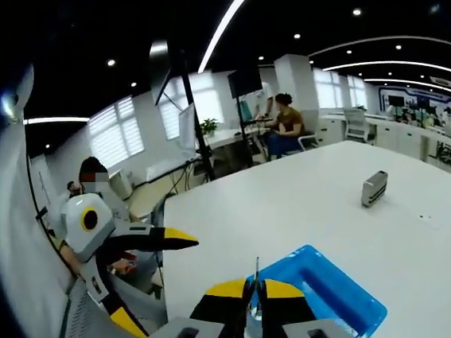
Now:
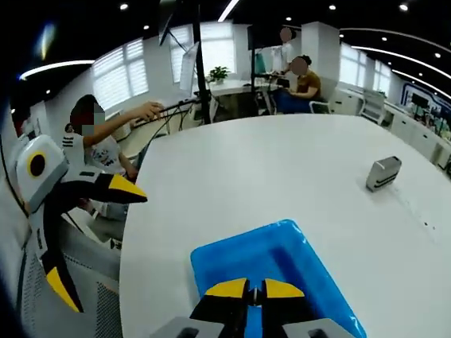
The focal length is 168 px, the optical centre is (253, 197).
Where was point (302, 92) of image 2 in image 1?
[289, 131]
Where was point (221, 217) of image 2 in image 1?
[251, 256]
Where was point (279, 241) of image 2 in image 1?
[302, 262]
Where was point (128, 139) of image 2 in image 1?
[131, 199]
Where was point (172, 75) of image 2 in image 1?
[165, 132]
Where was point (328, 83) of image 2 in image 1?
[310, 114]
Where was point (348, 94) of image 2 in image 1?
[331, 119]
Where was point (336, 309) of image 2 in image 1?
[358, 297]
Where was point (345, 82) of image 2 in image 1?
[325, 107]
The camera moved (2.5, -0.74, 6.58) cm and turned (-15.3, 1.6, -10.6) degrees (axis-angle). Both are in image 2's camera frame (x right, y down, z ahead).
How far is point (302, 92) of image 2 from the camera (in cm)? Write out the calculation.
Match in image 1: (289, 131)
Lens distortion: too large to triangulate
Depth ≈ 165.4 cm
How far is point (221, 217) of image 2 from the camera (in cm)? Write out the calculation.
Match in image 1: (251, 256)
Lens distortion: small
Without the rotation = (251, 256) rotated by (15.3, -1.6, 10.6) degrees = (240, 207)
Parallax in x = 240 − 221 = 19 px
Pixels from centre = 240 − 253 = -13 px
Depth = (focal length × move right − pixels from centre × move ahead) / parallax = (168 × 2.5 − (-13) × 6.58) / 19 = (420 − (-85.54)) / 19 = 505.54 / 19 = 26.6 cm
